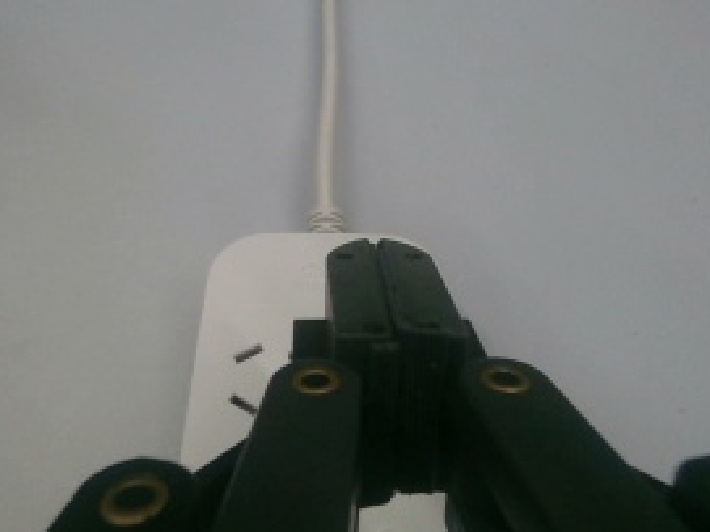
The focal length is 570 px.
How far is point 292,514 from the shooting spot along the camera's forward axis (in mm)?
52

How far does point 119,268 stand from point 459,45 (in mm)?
188

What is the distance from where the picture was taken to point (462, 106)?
251 mm

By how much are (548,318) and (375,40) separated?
6.19 inches

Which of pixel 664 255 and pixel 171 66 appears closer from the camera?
pixel 664 255

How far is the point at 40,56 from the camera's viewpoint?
0.256 m

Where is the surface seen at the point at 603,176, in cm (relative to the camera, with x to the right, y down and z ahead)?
(9.9, -3.6, 23.4)

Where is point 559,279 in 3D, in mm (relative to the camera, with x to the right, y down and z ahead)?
(71, 4, 206)

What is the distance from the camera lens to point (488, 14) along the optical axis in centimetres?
29.0

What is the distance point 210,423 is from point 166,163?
0.124 m

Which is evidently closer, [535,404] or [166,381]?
[535,404]

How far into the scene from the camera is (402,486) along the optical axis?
8.0 centimetres

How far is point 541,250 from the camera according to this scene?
21.2 cm

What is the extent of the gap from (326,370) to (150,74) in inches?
8.86

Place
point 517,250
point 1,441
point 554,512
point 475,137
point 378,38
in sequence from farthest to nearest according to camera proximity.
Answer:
point 378,38
point 475,137
point 517,250
point 1,441
point 554,512

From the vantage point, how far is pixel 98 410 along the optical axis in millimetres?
169

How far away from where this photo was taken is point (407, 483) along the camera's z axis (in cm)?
7.9

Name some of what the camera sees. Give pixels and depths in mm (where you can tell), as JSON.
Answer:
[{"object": "cord", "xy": [326, 66]}, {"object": "strip", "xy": [247, 318], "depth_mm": 154}]
